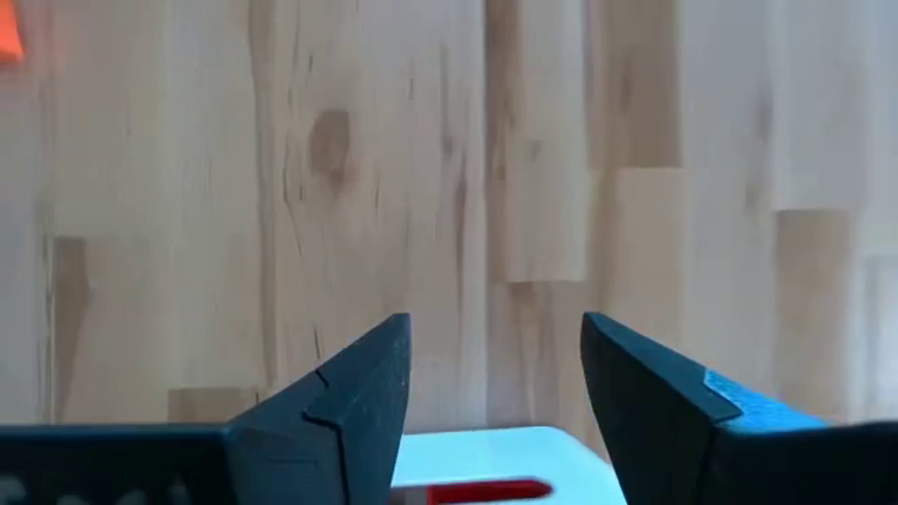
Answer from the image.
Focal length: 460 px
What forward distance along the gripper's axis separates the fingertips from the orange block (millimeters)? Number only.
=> 98
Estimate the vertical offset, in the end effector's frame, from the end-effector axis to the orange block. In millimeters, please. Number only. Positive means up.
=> 71
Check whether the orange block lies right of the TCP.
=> no
